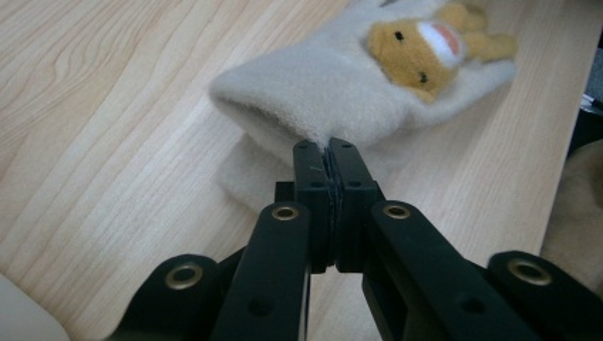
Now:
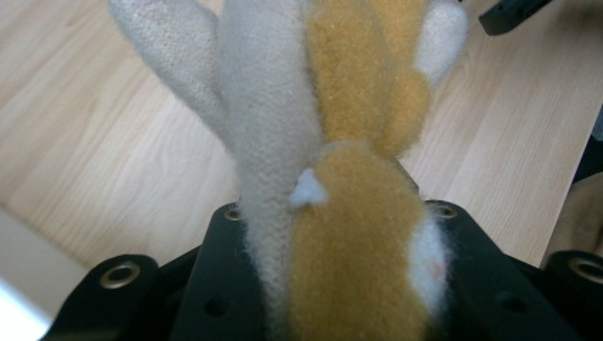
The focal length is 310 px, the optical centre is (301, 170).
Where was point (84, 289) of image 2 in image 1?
on the gripper
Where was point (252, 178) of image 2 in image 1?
moved
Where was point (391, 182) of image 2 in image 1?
moved
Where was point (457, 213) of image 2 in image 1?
on the gripper
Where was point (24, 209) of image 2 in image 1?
out of view
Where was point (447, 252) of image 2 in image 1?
moved
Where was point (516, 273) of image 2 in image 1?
on the gripper
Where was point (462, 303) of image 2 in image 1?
on the gripper
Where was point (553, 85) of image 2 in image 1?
[541, 26]
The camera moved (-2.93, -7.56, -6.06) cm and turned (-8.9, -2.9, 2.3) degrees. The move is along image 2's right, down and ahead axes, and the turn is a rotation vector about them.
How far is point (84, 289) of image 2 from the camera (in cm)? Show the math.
In image 1: it moves with the camera, so can't triangulate
Depth by eye ≈ 5.9 cm
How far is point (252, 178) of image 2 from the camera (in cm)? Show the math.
In image 1: it moved, so can't triangulate
Depth by eye ≈ 7.6 cm
